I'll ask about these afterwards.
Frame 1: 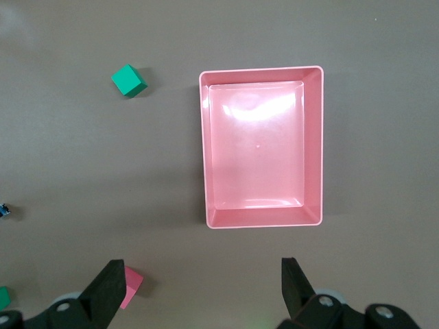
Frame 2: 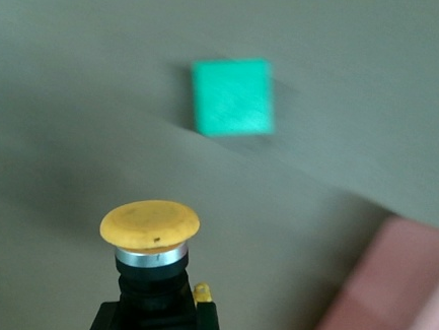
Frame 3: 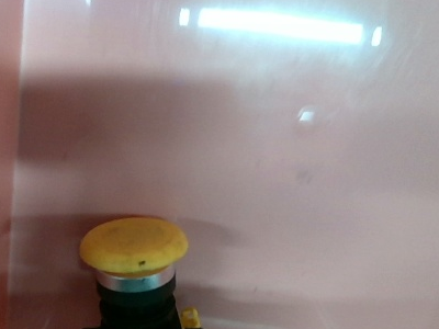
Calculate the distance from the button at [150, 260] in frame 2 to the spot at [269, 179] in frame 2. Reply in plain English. Looks like 20.3 centimetres.
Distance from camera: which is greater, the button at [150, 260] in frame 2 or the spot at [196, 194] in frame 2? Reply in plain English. The spot at [196, 194] in frame 2, I'd say.
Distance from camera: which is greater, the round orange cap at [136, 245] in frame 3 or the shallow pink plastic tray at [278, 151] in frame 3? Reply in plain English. The shallow pink plastic tray sits farther back.
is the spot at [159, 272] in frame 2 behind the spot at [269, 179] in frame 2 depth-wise No.
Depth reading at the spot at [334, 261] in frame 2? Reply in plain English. About 34.4 centimetres from the camera.
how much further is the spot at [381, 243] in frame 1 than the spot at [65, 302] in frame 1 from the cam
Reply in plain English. Something like 54.9 centimetres.
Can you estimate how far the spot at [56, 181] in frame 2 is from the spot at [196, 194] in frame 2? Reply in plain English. roughly 11.5 centimetres
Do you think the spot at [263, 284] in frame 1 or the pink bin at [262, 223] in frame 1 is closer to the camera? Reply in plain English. Looks like the pink bin at [262, 223] in frame 1.
